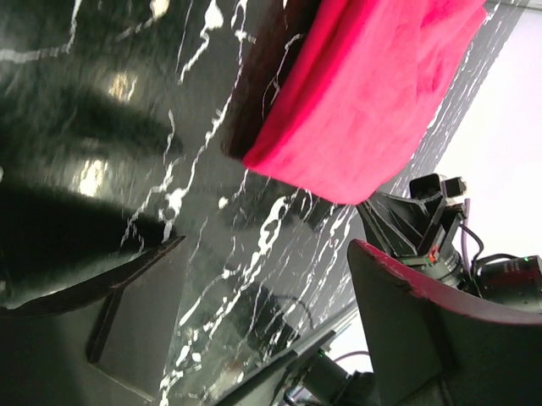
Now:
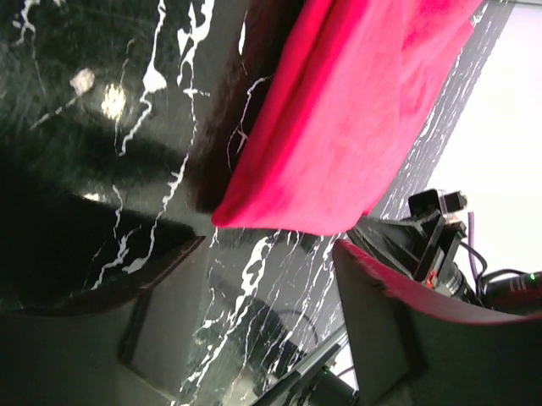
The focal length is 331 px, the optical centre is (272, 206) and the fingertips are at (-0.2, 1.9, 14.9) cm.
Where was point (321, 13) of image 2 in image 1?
out of view
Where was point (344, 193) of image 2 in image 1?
[360, 160]
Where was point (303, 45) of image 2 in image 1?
[337, 4]
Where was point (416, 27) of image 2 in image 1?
[436, 5]
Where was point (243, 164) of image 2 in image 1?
[274, 113]
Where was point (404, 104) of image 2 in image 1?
[421, 82]
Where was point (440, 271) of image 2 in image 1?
[442, 247]
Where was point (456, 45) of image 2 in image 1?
[470, 31]
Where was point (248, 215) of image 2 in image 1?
[275, 161]
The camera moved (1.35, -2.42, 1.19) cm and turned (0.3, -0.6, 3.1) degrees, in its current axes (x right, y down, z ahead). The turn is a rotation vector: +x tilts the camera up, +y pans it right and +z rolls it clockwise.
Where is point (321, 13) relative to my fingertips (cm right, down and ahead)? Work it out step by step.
Match in image 1: out of view, so can't triangulate
Depth ~ 12.9 cm
Right of the camera = (x - centre x) * depth / focal length = (321 - 272) * 12.9 / 331 = 1.9 cm
Down from the camera = (y - centre y) * depth / focal length = (13 - 206) * 12.9 / 331 = -7.5 cm
From the fingertips = (right, down, depth) - fingertips = (1.9, -7.5, 12.9) - (-0.2, 1.9, 14.9) = (2.1, -9.4, -2.0) cm
Would closing now pinch that exact spot? no
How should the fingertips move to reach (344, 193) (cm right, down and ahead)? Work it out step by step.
Match in image 1: (360, 160)
Lens distortion: small
Without the rotation = (360, 160) rotated by (-0.3, 0.6, -3.1) degrees = (361, 157)
Disparity in y = 157 - 193 = -36 px
Pixels from centre = 157 - 206 = -49 px
Depth = (focal length * move down - pixels from centre * move ahead) / disparity = (331 * (-2.42) - (-49) * 1.19) / (-36) = (-801.02 - (-58.31)) / (-36) = -742.71 / (-36) = 20.6 cm
Right of the camera = (x - centre x) * depth / focal length = (344 - 272) * 20.6 / 331 = 4.5 cm
Down from the camera = (y - centre y) * depth / focal length = (193 - 206) * 20.6 / 331 = -0.8 cm
From the fingertips = (right, down, depth) - fingertips = (4.5, -0.8, 20.6) - (-0.2, 1.9, 14.9) = (4.7, -2.7, 5.7) cm
Would closing now pinch that exact spot? no
